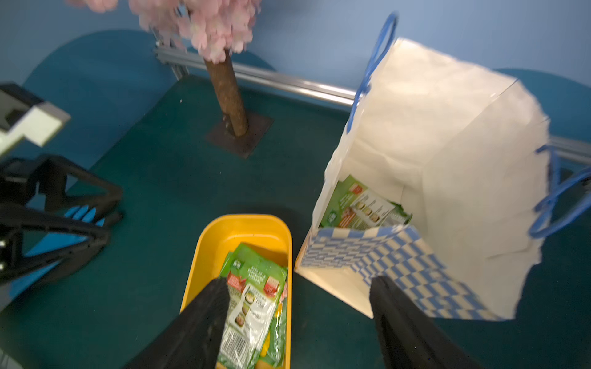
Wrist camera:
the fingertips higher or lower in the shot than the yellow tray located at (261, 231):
lower
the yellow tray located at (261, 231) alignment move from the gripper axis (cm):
7.1 left and 19.7 down
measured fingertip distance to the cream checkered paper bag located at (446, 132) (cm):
36.5
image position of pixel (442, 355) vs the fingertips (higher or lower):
lower
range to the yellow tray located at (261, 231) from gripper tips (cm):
34.4
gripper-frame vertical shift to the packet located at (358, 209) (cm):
15.3 down
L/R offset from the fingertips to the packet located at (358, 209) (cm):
12.5 right
